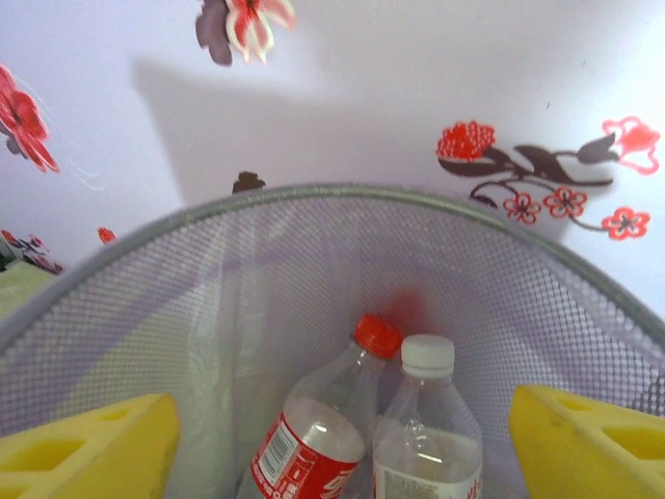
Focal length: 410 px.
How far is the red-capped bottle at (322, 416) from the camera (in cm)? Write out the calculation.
Real span ≈ 6.0 cm
Opposite edges: (288, 397), (370, 443)
Apparent span = √((370 - 288)² + (443 - 397)²) = 94 px
Distance = focal length · real span / apparent span = 410 · 6.0 / 94 = 26.2 cm
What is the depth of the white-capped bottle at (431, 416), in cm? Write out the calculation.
Real span ≈ 5.2 cm
Opposite edges: (384, 416), (473, 416)
Apparent span = 473 - 384 = 89 px
Distance = focal length · real span / apparent span = 410 · 5.2 / 89 = 24.0 cm
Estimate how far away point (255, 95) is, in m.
0.268
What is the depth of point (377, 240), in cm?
23.4
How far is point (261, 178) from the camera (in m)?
0.310
